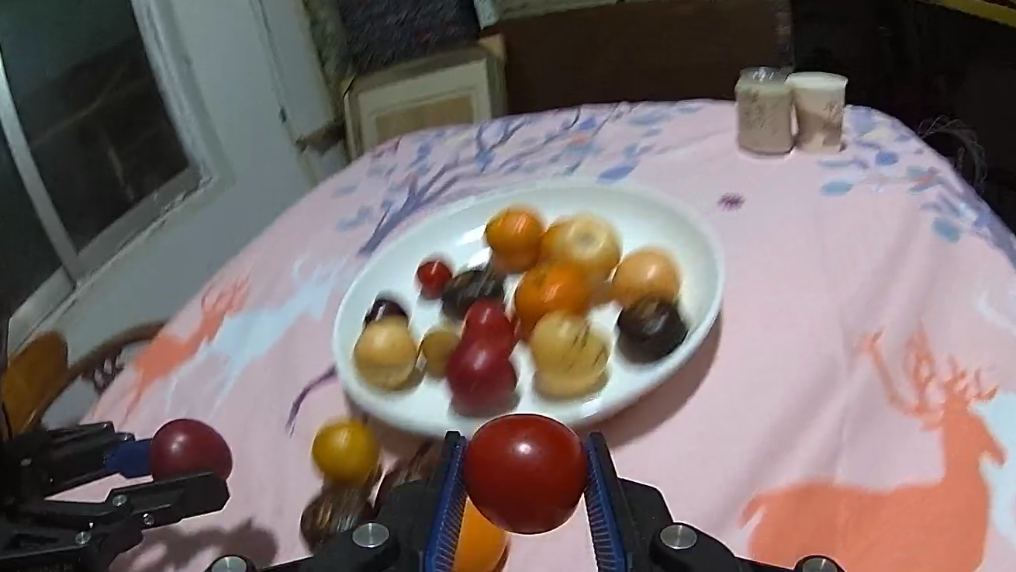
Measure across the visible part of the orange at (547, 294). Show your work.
Real span ~ 4.5 cm
Edge pixels: (514, 308), (587, 279)
Span in pixels = sqrt((587 - 514)**2 + (308 - 279)**2) = 79 px
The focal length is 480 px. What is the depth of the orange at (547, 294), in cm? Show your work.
Depth = focal length * real span / span in pixels = 480 * 4.5 / 79 = 27.3 cm
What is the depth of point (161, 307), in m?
1.102
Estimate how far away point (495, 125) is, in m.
0.706
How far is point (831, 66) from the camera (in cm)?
93.0
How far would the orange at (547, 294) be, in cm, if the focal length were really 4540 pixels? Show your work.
Depth = focal length * real span / span in pixels = 4540 * 4.5 / 79 = 258.6 cm
